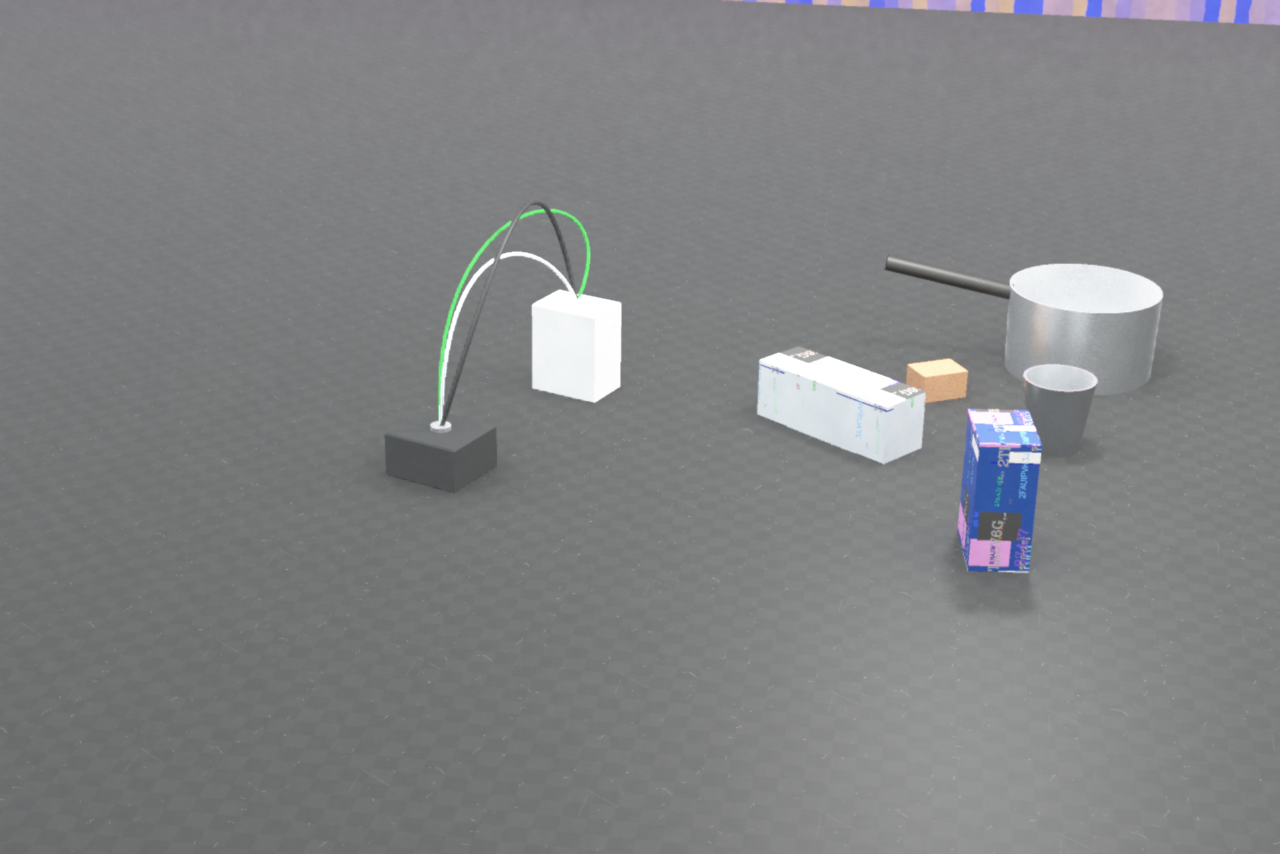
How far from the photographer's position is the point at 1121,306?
2.74 m

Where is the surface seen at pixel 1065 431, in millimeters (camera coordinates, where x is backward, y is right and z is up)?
(-2409, 513, -5)

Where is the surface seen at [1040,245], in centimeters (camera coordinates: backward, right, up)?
(-320.4, 64.2, 29.1)

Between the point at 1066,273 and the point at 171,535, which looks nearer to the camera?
the point at 171,535

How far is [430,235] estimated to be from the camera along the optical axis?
10.492ft

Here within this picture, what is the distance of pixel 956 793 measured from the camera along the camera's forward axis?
175.3 cm

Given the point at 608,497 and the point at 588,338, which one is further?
the point at 588,338

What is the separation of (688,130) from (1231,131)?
1.06 meters

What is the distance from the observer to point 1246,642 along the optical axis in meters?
2.01

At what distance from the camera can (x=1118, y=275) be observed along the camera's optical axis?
273.4 centimetres

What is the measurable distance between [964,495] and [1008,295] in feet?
1.84

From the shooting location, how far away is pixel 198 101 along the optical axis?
3.97 metres

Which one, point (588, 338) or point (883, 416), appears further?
point (588, 338)

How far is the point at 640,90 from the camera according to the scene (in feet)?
13.52

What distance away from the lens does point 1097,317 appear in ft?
8.44

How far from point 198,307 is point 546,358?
597mm

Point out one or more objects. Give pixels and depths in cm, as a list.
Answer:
- box (841,404): 242.4 cm
- cup (1059,406): 239.2 cm

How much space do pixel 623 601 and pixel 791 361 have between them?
54.6 centimetres
